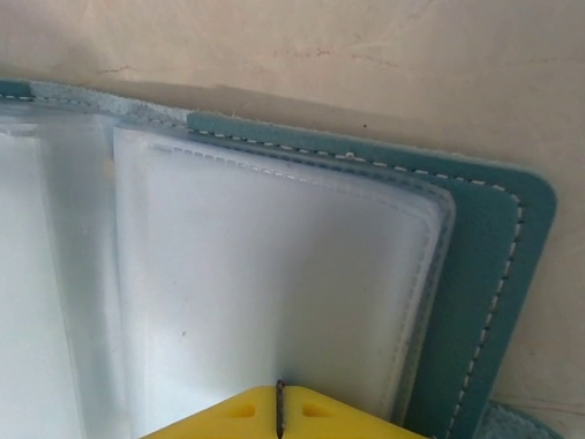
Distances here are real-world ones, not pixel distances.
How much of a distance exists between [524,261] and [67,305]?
91 mm

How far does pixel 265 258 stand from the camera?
0.265ft

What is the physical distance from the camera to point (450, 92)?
0.066 meters

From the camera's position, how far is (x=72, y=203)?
3.60 inches

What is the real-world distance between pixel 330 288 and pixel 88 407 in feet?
0.248

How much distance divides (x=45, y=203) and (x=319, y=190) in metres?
0.057

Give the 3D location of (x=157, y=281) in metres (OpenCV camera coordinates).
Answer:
(-0.028, 0.013, 0.093)

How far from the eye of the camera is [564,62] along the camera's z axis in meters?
0.059

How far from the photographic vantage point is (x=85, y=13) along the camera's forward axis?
0.087 meters

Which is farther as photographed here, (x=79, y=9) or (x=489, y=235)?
(x=79, y=9)

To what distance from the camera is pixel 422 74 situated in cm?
6.6

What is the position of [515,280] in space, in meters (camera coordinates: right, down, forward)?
(0.032, 0.009, 0.067)

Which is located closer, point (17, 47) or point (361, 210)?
point (361, 210)

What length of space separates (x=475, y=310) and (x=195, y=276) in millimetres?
51

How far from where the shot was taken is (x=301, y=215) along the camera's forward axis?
0.248 feet

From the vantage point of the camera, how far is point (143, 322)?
9.9cm

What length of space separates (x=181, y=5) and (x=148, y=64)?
13 mm

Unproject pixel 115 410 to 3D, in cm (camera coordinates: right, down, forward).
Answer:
(-4.6, 5.0, 11.3)

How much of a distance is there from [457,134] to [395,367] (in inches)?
1.57

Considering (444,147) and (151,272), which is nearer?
(444,147)

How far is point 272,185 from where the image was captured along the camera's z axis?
0.076 meters
